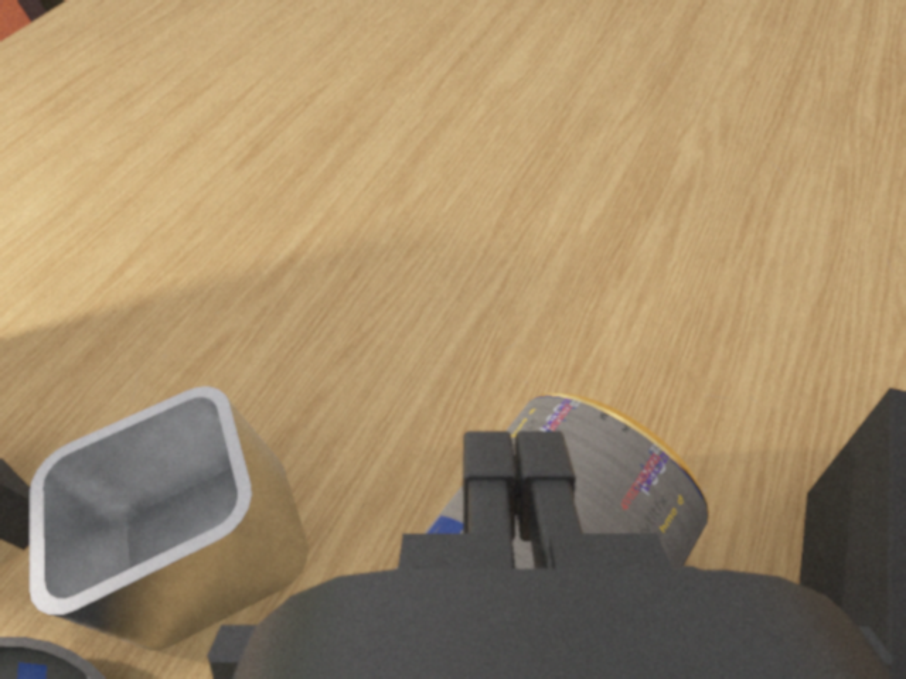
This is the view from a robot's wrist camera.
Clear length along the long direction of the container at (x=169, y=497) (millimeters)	68 mm
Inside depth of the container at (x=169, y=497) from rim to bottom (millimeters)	55 mm
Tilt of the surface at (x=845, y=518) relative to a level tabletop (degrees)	90 deg
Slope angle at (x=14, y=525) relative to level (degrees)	90 deg
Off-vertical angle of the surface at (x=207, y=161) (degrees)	90 deg
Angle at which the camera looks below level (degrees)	52 deg
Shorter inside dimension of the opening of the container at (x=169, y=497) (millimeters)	58 mm
